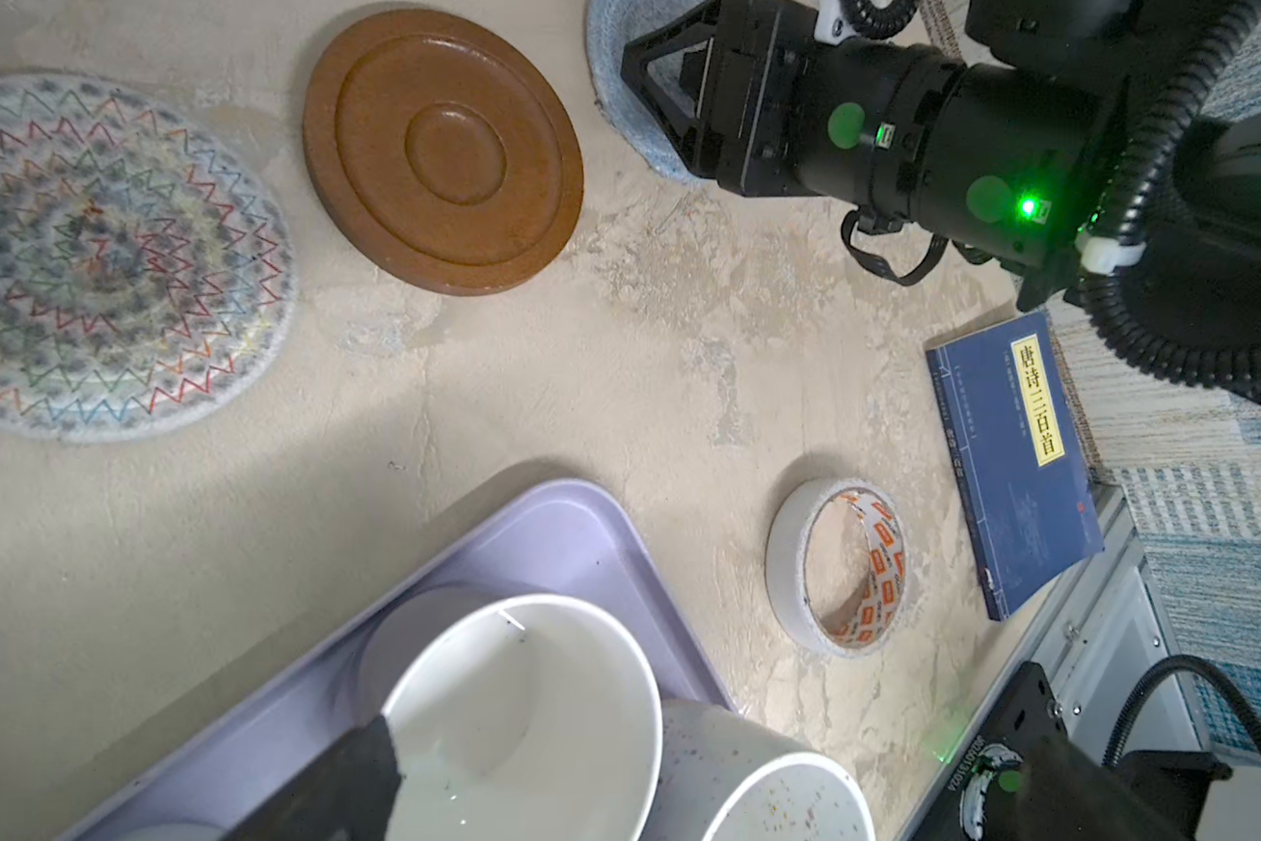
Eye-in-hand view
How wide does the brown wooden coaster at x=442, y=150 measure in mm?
approx. 109 millimeters

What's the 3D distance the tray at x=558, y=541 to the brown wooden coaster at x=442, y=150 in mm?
approx. 159 millimeters

